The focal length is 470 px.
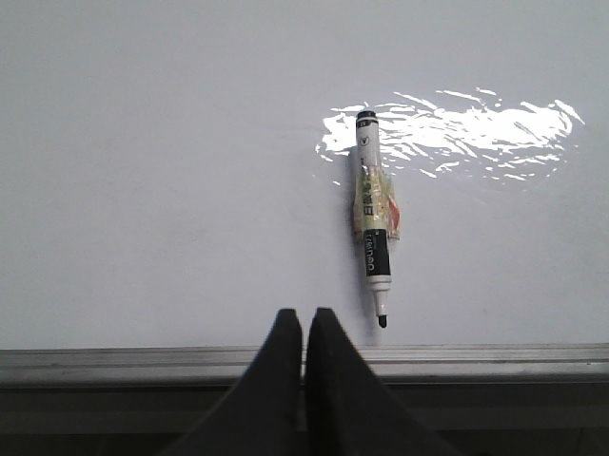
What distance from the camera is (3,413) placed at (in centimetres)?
27.4

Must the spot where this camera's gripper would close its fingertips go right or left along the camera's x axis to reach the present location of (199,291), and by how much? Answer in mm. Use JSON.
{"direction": "left", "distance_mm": 65}

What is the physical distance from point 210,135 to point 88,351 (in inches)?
6.14

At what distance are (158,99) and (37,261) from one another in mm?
133

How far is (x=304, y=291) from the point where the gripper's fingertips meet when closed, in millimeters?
177

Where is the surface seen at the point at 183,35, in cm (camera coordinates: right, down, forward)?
(-9.1, -13.0, 35.4)

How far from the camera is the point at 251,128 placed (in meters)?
0.330

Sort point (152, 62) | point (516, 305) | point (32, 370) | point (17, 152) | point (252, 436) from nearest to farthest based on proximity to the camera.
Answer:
1. point (252, 436)
2. point (32, 370)
3. point (516, 305)
4. point (17, 152)
5. point (152, 62)

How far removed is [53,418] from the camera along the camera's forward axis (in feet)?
0.910

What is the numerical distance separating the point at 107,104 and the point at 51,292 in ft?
0.435

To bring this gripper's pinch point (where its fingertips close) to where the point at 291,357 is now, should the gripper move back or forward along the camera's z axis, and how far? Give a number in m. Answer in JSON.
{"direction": "back", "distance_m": 0.028}

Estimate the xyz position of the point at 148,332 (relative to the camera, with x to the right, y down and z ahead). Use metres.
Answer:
(-0.093, 0.074, 0.281)

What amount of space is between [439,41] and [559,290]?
198 millimetres

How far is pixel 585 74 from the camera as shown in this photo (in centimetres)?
35.4

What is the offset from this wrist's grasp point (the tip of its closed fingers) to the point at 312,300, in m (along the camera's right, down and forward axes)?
(0.005, 0.024, 0.175)

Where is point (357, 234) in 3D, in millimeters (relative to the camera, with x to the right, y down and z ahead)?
(33, 16, 299)

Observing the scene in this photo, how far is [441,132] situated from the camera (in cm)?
33.4

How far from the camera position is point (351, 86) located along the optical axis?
1.130ft

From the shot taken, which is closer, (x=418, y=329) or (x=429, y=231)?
(x=418, y=329)

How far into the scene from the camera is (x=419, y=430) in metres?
0.067

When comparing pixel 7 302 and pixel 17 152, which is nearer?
pixel 7 302

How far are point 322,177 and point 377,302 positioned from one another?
93mm

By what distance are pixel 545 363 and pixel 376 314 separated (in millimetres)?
105

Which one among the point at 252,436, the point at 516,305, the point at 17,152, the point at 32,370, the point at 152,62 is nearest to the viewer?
the point at 252,436

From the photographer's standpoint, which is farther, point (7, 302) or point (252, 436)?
point (7, 302)

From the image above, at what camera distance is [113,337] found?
280 millimetres

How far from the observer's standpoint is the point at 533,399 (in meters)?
0.289
